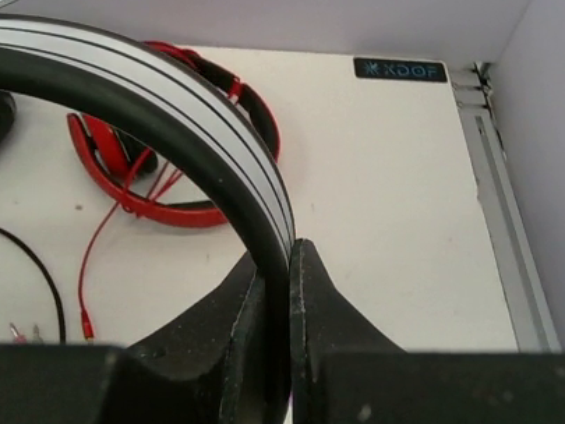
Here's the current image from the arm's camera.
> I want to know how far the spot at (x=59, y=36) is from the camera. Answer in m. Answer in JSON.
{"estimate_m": 0.098}
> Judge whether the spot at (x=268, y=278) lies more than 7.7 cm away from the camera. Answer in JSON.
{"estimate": true}
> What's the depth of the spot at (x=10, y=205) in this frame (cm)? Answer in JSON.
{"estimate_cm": 49.9}
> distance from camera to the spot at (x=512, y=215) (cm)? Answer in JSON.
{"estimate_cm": 55.5}
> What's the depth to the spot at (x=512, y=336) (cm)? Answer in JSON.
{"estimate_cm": 47.0}
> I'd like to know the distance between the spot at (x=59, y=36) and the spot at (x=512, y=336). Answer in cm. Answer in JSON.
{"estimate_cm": 46.5}
